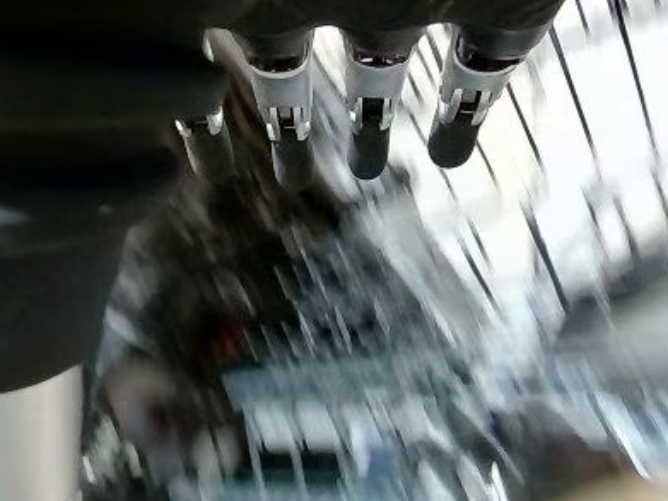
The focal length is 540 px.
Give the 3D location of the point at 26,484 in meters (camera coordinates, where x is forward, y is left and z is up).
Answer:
(0.067, 0.041, -0.031)

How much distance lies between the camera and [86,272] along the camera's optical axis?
0.061 m

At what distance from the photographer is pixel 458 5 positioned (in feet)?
0.288

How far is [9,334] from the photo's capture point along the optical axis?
2.25 inches

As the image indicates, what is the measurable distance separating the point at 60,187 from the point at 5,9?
0.014 metres

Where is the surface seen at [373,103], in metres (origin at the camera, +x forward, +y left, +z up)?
(0.157, -0.010, 0.040)

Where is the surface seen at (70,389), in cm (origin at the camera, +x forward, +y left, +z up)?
(6.9, 3.5, -1.8)

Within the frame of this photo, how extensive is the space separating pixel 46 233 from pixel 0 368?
0.021 m

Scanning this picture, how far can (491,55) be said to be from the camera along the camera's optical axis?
0.417 ft

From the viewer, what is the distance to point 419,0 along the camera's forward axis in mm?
85

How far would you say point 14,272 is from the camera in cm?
5.3

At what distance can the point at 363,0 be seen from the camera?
84 mm

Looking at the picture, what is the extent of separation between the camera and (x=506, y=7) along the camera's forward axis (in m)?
0.090

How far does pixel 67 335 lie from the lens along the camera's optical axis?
6.3 cm
